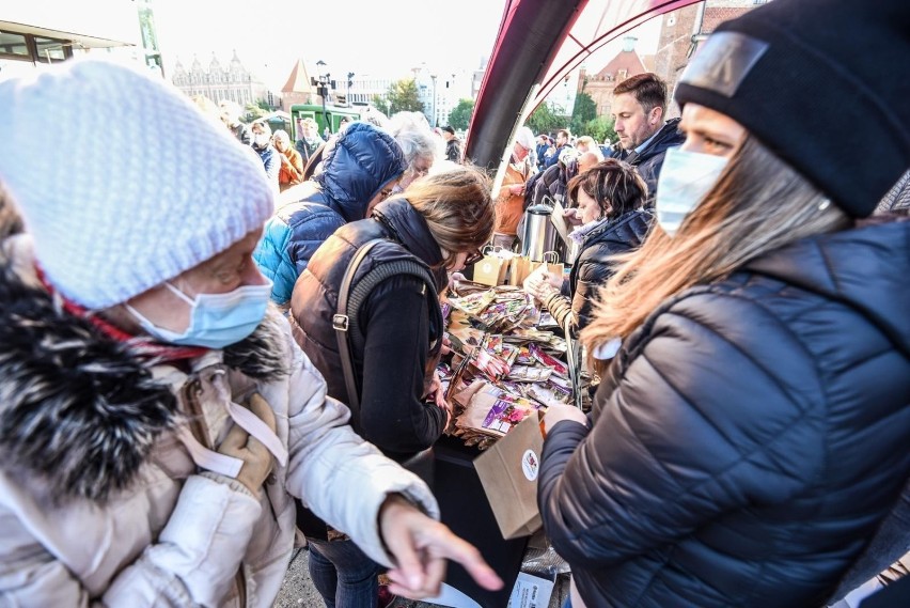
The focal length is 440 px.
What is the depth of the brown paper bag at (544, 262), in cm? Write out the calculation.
Endpoints: (528, 264), (564, 264)
Real size ≈ 27.3 cm
Size in pixels = 564 - 528 = 36 px
Distance = focal length · real size / size in pixels = 440 · 27.3 / 36 = 333.7 cm
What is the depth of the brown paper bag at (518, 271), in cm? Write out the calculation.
Endpoints: (520, 255), (520, 287)
Real size ≈ 24.9 cm
Size in pixels = 287 - 255 = 32 px
Distance = focal length · real size / size in pixels = 440 · 24.9 / 32 = 342.4 cm
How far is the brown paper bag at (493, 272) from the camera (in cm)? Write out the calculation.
Endpoints: (474, 265), (506, 273)
Real size ≈ 25.4 cm
Size in pixels = √((506 - 474)² + (273 - 265)²) = 33 px
Distance = focal length · real size / size in pixels = 440 · 25.4 / 33 = 338.7 cm
